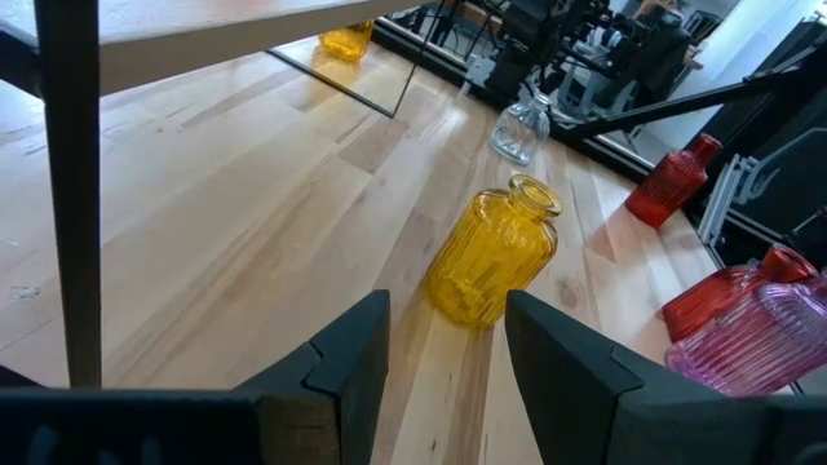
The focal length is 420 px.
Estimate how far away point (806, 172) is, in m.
2.983
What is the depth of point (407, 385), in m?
0.228
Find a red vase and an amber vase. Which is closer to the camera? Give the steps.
Red vase: at (676, 178), depth ≈ 53.9 cm
Amber vase: at (498, 249), depth ≈ 25.0 cm
Depths: 25.0 < 53.9
Answer: amber vase
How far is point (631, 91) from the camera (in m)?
2.465
